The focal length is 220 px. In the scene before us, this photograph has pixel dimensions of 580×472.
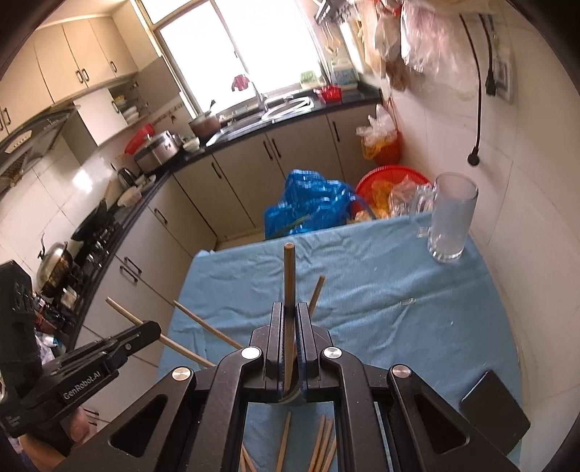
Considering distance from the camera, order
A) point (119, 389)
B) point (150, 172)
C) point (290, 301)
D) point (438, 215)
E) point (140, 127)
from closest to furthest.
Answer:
point (290, 301) < point (438, 215) < point (119, 389) < point (150, 172) < point (140, 127)

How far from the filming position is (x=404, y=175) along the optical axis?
28.73 inches

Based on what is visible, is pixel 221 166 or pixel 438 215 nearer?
pixel 438 215

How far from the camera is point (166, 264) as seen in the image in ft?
3.984

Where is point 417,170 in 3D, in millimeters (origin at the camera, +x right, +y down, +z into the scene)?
(604, -368, 843)

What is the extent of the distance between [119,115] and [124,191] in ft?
2.060

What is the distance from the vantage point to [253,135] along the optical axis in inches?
46.45

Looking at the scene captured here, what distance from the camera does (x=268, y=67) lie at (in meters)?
1.297

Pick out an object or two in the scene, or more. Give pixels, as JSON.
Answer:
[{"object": "glass mug", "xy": [450, 218]}]

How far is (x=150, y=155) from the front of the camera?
121.1 centimetres

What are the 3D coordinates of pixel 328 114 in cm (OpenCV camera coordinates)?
(23.6, -76.0, 105.8)

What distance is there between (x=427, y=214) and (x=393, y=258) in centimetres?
15.7

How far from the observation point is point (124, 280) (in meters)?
0.891

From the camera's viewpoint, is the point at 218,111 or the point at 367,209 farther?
the point at 218,111

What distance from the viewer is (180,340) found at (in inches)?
17.06

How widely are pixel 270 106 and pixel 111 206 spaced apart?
1426 mm

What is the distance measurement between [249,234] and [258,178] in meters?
0.521

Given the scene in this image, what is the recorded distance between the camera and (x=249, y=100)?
152.2cm
